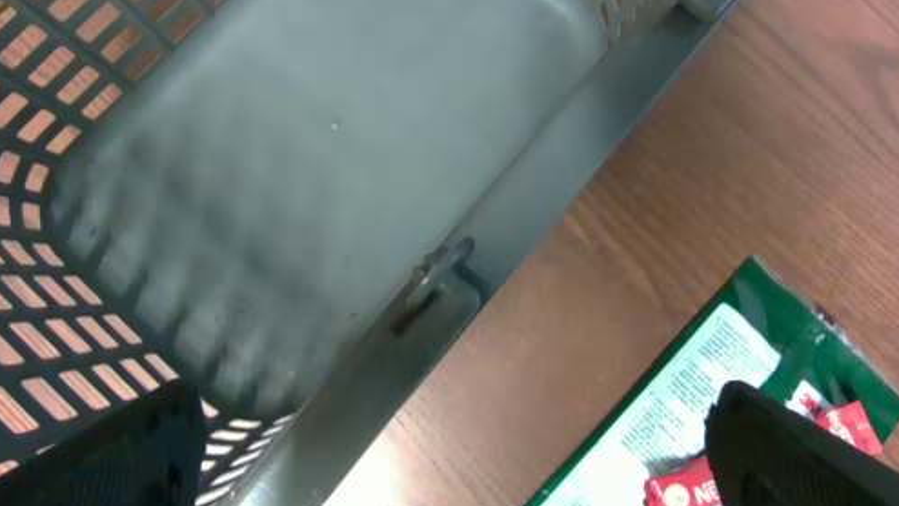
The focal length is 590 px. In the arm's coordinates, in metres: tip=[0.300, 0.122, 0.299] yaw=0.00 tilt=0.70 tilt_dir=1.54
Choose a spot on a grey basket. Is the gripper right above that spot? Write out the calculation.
Grey basket: pixel (239, 212)
Spot straight below the gripper: (436, 365)
Gap right in the image ≈ -0.135 m
Gap up in the image ≈ 0.099 m
Image right, in the arm's axes = (cos(yaw), sin(yaw)) = (cos(0.00), sin(0.00)) = (1.000, 0.000)
Image up, in the arm's axes = (-sin(yaw), cos(yaw)) = (0.000, 1.000)
Move = gap right · image right + gap up · image up = -0.135 · (1.000, 0.000) + 0.099 · (0.000, 1.000) = (-0.135, 0.099) m
New position = tip + move = (0.300, 0.122) + (-0.135, 0.099) = (0.165, 0.221) m
Length of the move = √((-0.135)² + 0.099²) = 0.167 m
Lined up (within 0.02 m)? 0.167 ≥ 0.02, so no
